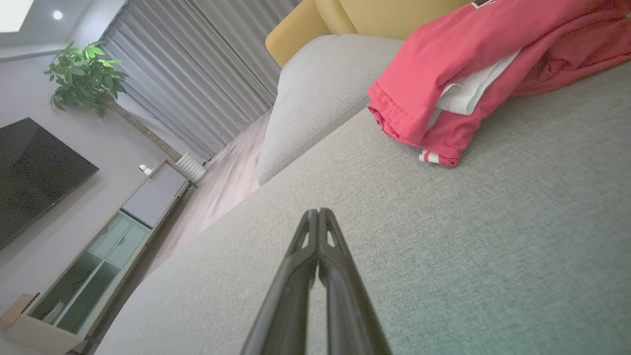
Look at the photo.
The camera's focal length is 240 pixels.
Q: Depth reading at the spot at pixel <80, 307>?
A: About 1.6 m from the camera.
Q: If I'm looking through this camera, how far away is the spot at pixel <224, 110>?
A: Roughly 3.6 m from the viewpoint.
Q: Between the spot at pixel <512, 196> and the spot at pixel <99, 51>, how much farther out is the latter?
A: Approximately 2.5 m.
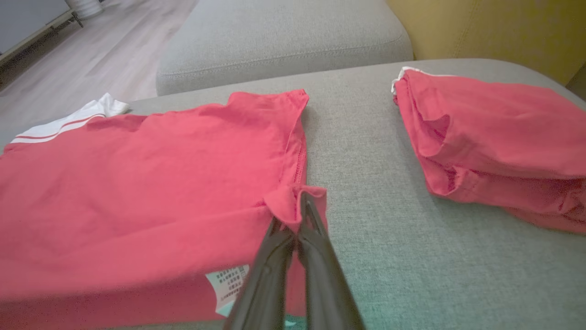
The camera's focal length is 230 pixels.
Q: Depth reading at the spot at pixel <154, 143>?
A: About 0.2 m from the camera.
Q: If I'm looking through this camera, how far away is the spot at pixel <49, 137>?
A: Roughly 0.3 m from the viewpoint.
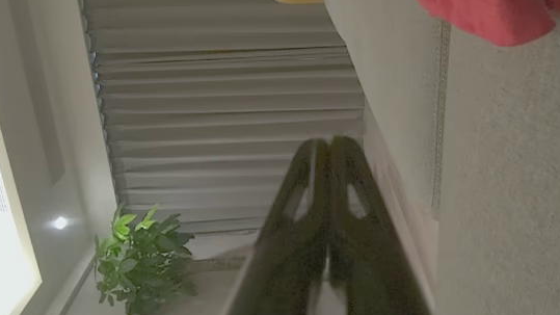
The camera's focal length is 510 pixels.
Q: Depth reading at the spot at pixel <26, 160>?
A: About 3.6 m from the camera.
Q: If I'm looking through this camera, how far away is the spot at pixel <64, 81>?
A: Roughly 3.9 m from the viewpoint.
